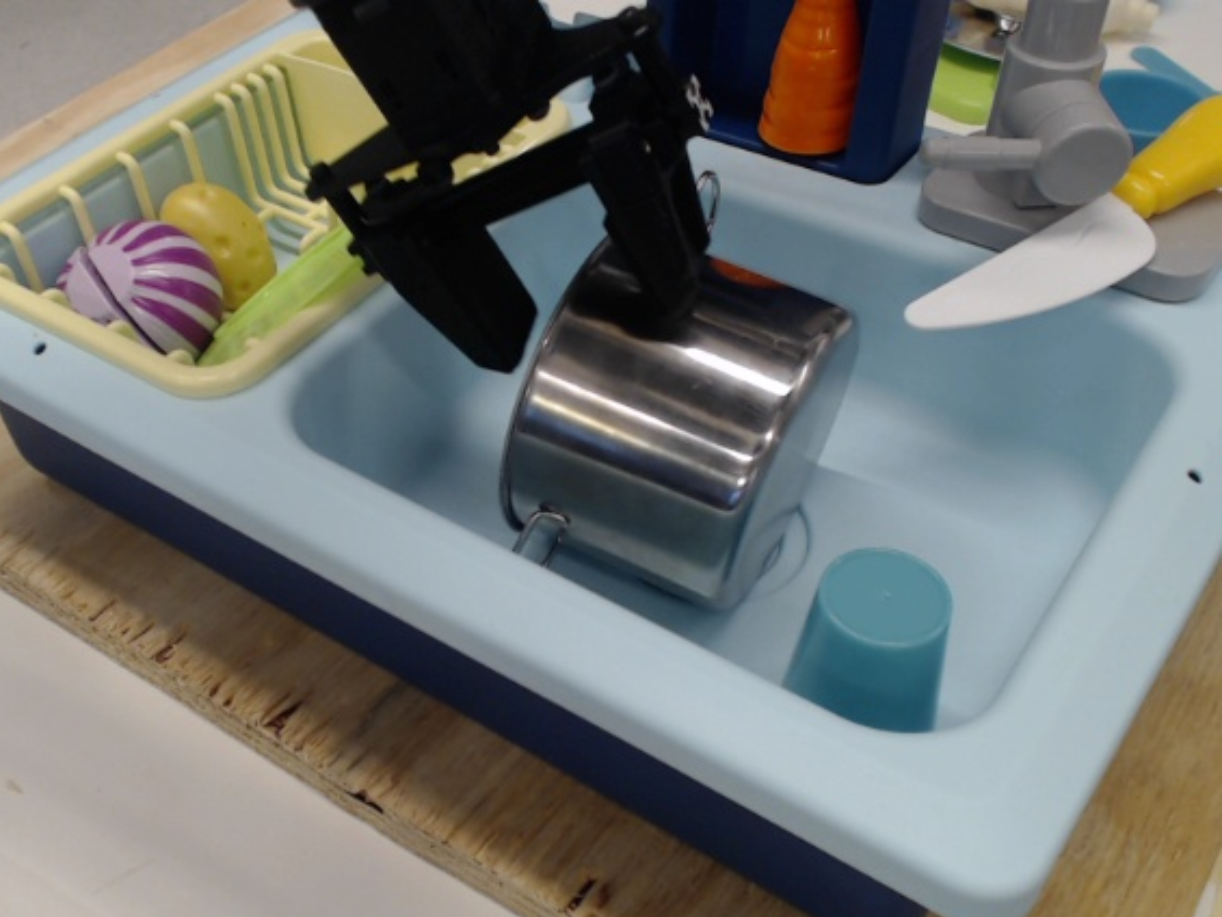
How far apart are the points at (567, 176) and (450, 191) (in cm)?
3.4
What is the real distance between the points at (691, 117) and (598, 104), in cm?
2.1
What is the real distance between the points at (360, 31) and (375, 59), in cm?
0.7
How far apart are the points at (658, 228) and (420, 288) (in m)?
0.07
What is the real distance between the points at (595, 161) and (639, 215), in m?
0.02
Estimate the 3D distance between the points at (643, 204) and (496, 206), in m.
0.04
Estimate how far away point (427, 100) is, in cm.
30.0
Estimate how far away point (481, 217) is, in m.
0.33
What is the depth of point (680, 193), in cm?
32.6
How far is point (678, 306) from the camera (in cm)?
32.4
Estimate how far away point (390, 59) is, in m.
0.29
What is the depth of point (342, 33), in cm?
29.2
